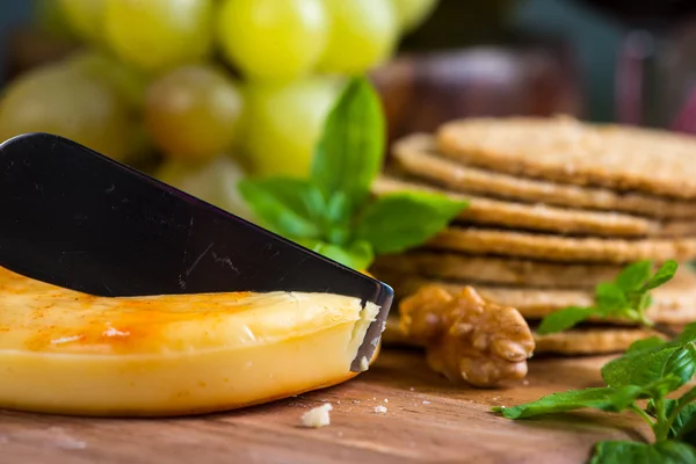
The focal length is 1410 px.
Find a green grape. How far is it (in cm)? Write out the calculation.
Location: (287, 124)
Edges: (254, 173), (317, 77)
Size in pixels = sqrt((317 - 254)^2 + (173 - 77)^2) = 115 px
Actual size: about 2.4 cm
Depth = focal length * actual size / size in pixels = 1410 * 2.4 / 115 = 29.4 cm
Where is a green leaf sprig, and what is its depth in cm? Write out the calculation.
Location: (346, 191)
Edges: (244, 180), (452, 217)
Size in pixels = sqrt((452 - 244)^2 + (217 - 180)^2) = 211 px
Actual size: about 4.0 cm
Depth = focal length * actual size / size in pixels = 1410 * 4.0 / 211 = 26.7 cm
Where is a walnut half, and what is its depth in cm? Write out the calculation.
Location: (468, 335)
Edges: (399, 305), (526, 362)
Size in pixels = sqrt((526 - 399)^2 + (362 - 305)^2) = 139 px
Actual size: about 2.3 cm
Depth = focal length * actual size / size in pixels = 1410 * 2.3 / 139 = 23.3 cm
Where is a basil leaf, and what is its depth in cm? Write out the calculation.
Location: (575, 401)
Edges: (493, 410), (642, 392)
Size in pixels = sqrt((642 - 493)^2 + (410 - 392)^2) = 150 px
Actual size: about 2.3 cm
Depth = focal length * actual size / size in pixels = 1410 * 2.3 / 150 = 21.6 cm
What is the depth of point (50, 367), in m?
0.212
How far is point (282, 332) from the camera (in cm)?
21.7
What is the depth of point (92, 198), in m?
0.225
